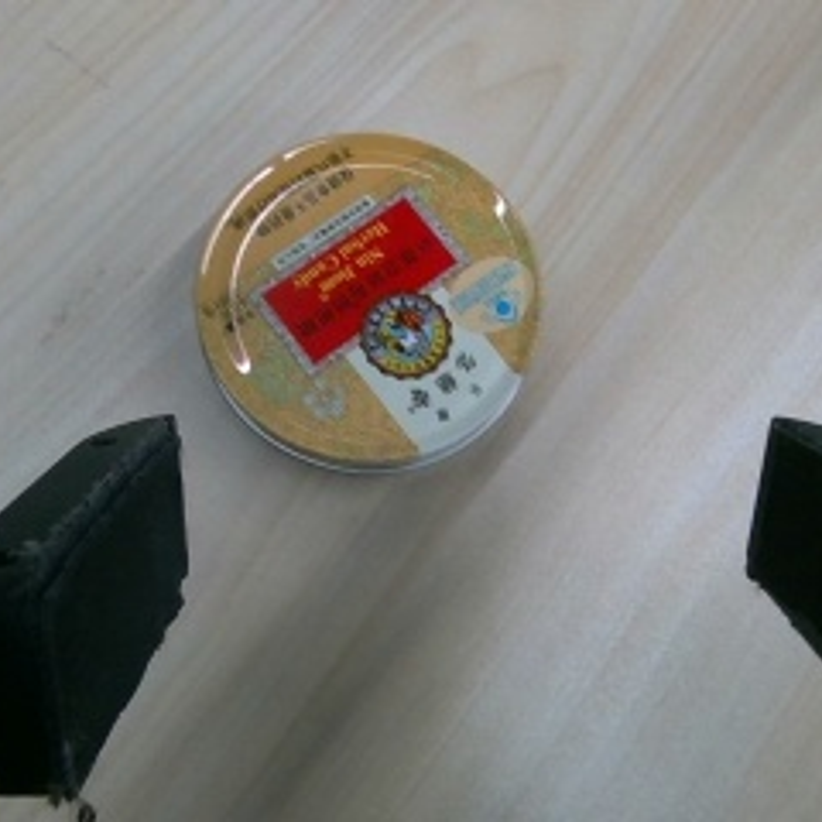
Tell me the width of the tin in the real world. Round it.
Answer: Around 7 cm.
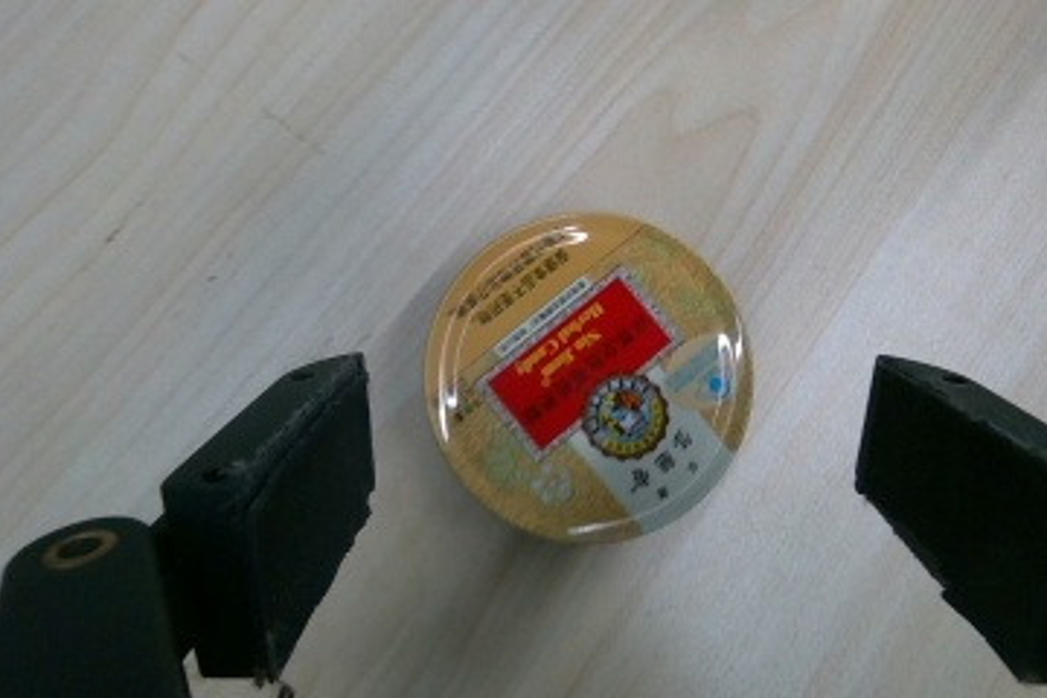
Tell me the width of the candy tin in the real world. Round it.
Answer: Around 7 cm.
